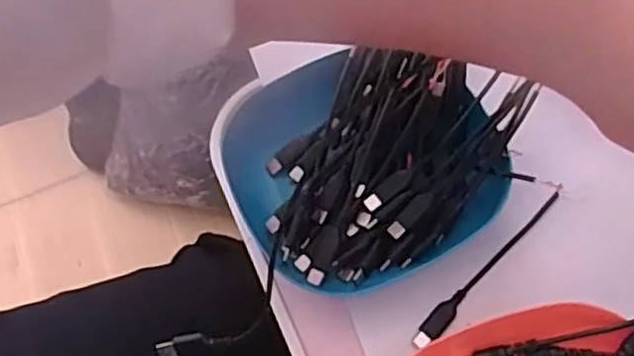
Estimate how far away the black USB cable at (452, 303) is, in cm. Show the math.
Edge pixels: (558, 187), (420, 349)
Actual size ≈ 11.3 cm
Size in pixels = sqrt((558 - 420)^2 + (349 - 187)^2) = 213 px
Focal length ≈ 690 px
Depth = focal length * actual size / size in pixels = 690 * 11.3 / 213 = 36.6 cm
